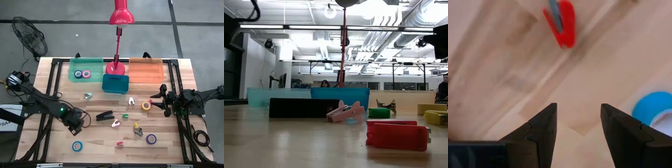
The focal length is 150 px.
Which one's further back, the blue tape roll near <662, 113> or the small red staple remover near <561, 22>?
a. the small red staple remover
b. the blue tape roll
b
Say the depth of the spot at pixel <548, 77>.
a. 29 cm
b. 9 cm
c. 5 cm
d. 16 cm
d
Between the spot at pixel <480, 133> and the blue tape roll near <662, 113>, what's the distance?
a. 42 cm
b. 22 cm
b
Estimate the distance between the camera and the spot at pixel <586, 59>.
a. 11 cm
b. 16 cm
b
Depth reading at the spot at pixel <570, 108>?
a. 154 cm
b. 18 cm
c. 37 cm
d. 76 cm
b
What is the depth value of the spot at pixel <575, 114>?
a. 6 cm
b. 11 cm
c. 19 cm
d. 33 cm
c
